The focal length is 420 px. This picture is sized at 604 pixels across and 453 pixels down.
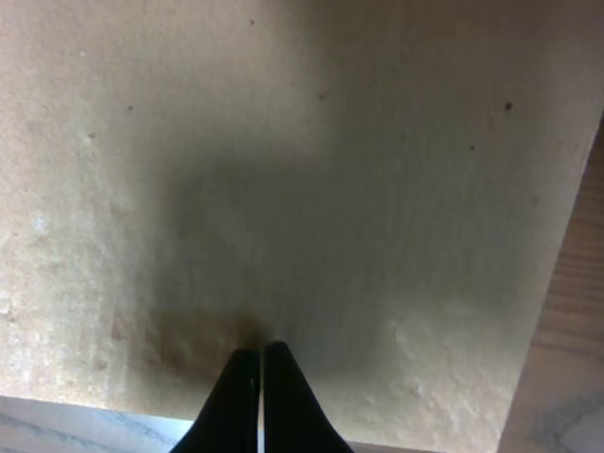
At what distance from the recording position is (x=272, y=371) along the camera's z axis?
79 millimetres

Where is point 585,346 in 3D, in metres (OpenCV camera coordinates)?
(0.140, 0.060, 0.224)

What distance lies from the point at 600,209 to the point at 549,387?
9.2 cm

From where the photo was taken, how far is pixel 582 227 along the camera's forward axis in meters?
0.213

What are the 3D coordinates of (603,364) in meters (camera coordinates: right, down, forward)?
(0.150, 0.069, 0.227)

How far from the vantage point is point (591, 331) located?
0.223 m

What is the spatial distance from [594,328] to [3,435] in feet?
0.985

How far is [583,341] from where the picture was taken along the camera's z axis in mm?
223

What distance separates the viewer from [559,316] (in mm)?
219

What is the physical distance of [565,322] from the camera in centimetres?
22.0

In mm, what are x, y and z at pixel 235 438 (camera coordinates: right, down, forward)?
(-9, 29, 57)

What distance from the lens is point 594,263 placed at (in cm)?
21.7

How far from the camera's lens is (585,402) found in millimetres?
230

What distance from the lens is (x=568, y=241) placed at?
8.40 inches
